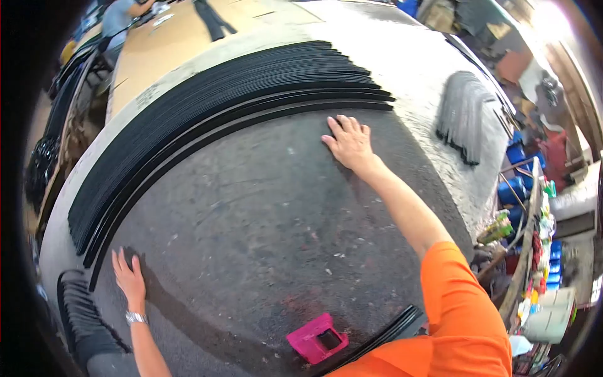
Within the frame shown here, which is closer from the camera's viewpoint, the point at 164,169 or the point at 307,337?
the point at 307,337

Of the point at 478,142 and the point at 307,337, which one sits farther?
the point at 478,142

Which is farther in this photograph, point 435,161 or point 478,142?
point 478,142

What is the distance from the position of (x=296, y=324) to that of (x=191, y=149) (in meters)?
0.494

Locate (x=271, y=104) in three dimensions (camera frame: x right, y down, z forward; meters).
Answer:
(-0.123, -0.232, 0.453)

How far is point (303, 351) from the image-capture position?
31.8cm

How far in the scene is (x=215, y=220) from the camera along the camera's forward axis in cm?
39.1

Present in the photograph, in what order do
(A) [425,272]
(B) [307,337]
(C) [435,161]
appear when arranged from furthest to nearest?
(C) [435,161], (B) [307,337], (A) [425,272]

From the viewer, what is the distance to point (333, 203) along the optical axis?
44.6 centimetres

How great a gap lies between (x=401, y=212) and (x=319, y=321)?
0.293m

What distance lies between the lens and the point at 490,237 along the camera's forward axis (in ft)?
4.324

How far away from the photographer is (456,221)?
50.5 cm

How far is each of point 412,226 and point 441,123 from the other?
0.623 m

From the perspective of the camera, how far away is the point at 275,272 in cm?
39.2

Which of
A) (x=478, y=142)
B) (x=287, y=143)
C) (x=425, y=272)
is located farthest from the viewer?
(x=478, y=142)

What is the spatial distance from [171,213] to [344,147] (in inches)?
17.82

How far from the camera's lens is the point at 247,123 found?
0.446m

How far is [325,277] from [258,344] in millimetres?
236

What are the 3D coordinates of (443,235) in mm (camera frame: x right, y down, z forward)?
(226, 76, 294)

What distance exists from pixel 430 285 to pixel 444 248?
6.3 centimetres

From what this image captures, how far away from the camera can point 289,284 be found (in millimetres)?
392

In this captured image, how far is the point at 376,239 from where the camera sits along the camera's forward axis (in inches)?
17.54

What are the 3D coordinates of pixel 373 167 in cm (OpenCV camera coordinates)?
(11.4, -5.6, 39.3)
